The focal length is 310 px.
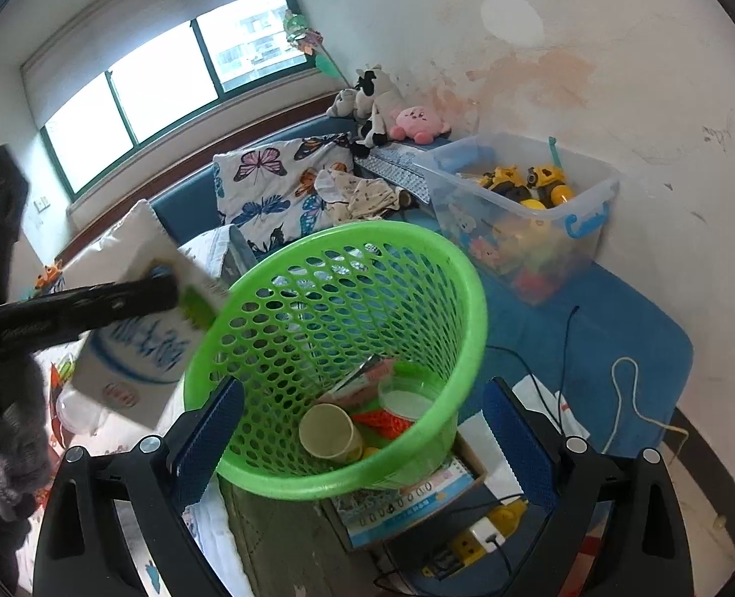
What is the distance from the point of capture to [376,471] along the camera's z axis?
0.148m

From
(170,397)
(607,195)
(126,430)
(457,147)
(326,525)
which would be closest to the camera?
(170,397)

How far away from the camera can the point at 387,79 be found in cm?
99.3

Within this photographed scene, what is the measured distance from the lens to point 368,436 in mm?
377

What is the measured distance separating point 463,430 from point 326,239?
1.143 feet

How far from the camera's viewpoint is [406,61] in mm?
914

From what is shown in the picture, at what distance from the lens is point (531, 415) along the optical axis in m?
0.081

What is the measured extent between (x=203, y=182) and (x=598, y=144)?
1.391 meters

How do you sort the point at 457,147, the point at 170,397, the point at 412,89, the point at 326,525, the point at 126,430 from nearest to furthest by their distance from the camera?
1. the point at 170,397
2. the point at 126,430
3. the point at 326,525
4. the point at 457,147
5. the point at 412,89

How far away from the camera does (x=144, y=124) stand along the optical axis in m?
1.428

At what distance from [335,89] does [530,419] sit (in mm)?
2182

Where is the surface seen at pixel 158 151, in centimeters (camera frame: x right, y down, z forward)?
(-133.5, -93.2, 146.5)

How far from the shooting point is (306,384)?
0.405 metres

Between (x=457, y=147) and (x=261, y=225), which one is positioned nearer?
(x=457, y=147)

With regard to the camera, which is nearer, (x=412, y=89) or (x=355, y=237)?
(x=355, y=237)

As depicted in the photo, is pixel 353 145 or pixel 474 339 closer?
pixel 474 339

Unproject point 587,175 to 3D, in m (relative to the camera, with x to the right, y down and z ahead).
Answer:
(0.495, -0.273, 0.518)

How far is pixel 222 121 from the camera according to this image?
1550 millimetres

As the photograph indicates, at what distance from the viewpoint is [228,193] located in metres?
1.104

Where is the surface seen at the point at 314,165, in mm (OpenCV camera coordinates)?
(-211, -530, 1136)

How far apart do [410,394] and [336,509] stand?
204 millimetres

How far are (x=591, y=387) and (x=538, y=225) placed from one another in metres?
0.304

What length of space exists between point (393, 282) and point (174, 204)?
48.60 inches
